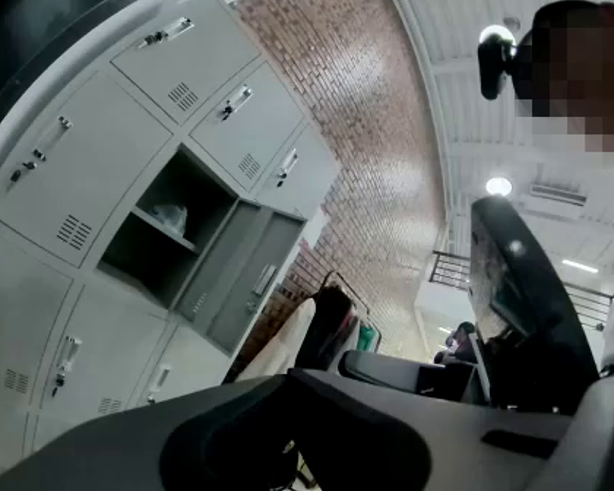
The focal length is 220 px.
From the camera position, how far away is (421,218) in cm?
365.5

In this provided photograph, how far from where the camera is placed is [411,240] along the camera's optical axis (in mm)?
3416

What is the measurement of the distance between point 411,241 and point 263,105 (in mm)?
3315

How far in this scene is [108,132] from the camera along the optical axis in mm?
385

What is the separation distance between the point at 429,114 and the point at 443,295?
352.5cm

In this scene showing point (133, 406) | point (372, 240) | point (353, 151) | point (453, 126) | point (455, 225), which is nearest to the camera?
point (133, 406)

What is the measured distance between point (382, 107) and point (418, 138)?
1316mm

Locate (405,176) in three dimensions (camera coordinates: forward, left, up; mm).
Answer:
(2817, -1316, 938)

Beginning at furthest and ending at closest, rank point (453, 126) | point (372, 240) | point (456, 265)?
point (456, 265) > point (453, 126) > point (372, 240)

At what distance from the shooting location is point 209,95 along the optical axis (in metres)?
0.556

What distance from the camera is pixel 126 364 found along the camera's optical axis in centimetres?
46.6

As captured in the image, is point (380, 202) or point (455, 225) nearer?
point (380, 202)

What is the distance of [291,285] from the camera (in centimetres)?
153.1

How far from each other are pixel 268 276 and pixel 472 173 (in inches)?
209.66

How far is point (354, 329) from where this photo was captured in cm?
139.7

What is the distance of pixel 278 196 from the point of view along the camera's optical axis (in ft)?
2.678

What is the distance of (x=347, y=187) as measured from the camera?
1839mm

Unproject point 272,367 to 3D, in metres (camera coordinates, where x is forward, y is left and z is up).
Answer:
(1.088, 0.182, -0.670)

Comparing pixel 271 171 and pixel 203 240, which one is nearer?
pixel 203 240

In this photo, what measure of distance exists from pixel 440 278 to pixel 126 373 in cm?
551.4

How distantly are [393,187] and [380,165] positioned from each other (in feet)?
1.479

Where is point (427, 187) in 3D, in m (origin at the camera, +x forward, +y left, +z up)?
(3.715, -2.155, 1.056)

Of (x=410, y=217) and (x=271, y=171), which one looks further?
(x=410, y=217)
